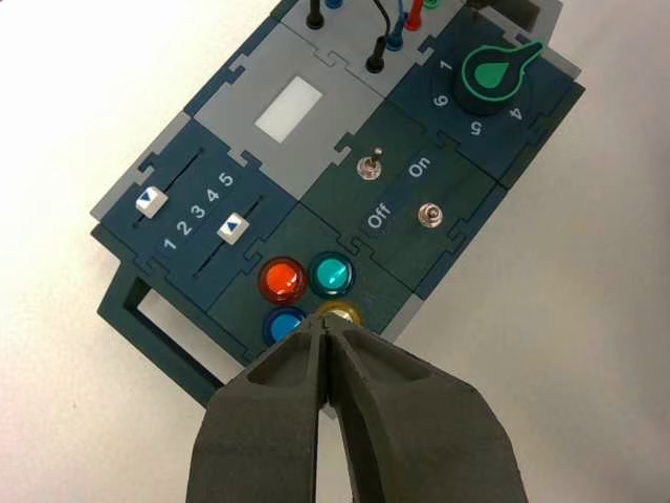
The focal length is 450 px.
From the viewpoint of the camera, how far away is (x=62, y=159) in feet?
1.28

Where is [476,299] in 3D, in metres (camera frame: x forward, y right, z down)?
(0.404, 0.121, 0.041)

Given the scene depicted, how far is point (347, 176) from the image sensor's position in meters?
0.32

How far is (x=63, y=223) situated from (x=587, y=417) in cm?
48.1

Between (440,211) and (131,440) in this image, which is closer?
(440,211)

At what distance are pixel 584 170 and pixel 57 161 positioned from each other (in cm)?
47.9

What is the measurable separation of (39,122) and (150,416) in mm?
286

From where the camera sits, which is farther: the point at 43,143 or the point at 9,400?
the point at 43,143

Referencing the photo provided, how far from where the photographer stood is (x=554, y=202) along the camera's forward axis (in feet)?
1.39

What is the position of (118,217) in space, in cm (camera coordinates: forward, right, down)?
(30.1, -15.0, -2.4)

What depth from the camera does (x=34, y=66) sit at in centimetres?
40.0

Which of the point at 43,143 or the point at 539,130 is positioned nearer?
the point at 539,130

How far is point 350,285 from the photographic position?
11.98 inches

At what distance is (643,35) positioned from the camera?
45.4 centimetres

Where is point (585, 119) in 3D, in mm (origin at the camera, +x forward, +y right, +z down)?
(438, 229, -121)

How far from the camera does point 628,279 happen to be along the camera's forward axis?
0.42 meters

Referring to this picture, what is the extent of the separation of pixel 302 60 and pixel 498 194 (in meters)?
0.17

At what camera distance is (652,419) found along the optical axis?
1.320 ft

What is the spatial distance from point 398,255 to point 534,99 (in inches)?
6.03

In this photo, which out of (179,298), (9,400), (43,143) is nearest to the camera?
(179,298)

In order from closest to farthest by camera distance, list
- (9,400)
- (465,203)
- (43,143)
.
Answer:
(465,203) → (9,400) → (43,143)

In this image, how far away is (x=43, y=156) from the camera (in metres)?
0.39

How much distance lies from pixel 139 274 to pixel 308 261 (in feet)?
0.38
